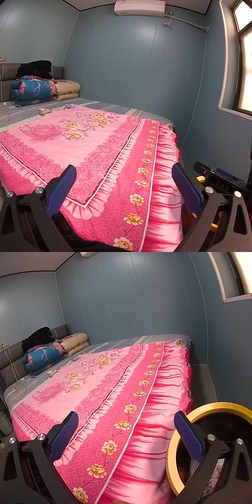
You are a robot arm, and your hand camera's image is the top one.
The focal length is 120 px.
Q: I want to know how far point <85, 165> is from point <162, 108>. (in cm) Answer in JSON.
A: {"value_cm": 161.1}
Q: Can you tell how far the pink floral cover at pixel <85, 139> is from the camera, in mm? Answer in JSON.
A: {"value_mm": 686}
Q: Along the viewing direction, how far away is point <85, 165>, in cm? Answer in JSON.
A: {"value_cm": 46.8}
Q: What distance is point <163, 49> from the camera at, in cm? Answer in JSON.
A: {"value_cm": 155.9}
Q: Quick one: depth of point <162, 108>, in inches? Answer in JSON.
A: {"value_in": 71.6}
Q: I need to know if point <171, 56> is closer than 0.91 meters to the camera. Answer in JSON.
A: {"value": false}
